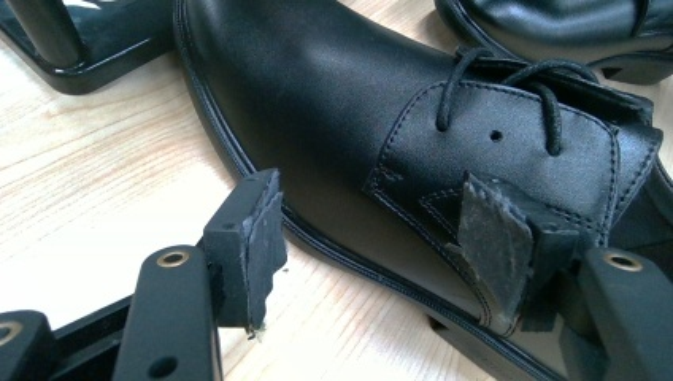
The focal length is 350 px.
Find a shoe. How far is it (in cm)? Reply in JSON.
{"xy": [402, 130], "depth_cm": 12.1}
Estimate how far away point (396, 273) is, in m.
0.149
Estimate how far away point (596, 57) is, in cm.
25.5
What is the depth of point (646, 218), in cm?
14.7
